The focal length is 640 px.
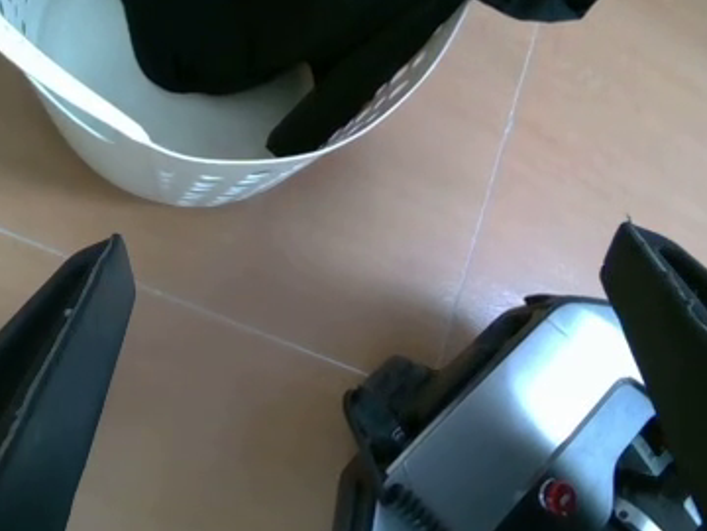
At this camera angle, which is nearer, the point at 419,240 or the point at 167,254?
the point at 167,254

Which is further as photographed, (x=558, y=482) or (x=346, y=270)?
(x=346, y=270)

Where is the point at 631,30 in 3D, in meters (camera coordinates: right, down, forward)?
(0.459, -0.388, 1.088)

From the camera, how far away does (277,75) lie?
2.608 feet

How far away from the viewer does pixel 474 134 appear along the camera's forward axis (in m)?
0.934

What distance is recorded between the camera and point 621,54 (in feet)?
3.518

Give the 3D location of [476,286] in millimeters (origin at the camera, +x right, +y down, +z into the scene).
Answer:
(169, 28, 895)

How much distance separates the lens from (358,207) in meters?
0.841

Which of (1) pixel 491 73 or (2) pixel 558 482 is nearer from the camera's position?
(2) pixel 558 482

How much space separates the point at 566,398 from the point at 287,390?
31.6 cm

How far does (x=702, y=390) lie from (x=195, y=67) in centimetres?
70.0

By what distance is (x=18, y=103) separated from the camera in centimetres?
69.6

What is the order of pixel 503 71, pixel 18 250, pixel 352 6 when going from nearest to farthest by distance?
1. pixel 352 6
2. pixel 18 250
3. pixel 503 71

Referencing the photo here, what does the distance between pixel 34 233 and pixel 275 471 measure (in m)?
0.379

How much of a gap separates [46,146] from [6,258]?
5.21 inches

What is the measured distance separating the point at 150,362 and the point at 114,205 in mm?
182

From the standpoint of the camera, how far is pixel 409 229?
0.867m

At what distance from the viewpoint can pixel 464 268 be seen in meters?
0.891

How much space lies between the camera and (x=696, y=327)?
0.426ft

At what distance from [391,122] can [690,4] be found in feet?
2.153

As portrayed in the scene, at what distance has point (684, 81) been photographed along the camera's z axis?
1119 millimetres

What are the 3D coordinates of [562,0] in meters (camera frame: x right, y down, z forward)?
(0.181, -0.230, 0.570)

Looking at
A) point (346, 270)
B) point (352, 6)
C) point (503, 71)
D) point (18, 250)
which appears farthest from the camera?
point (503, 71)
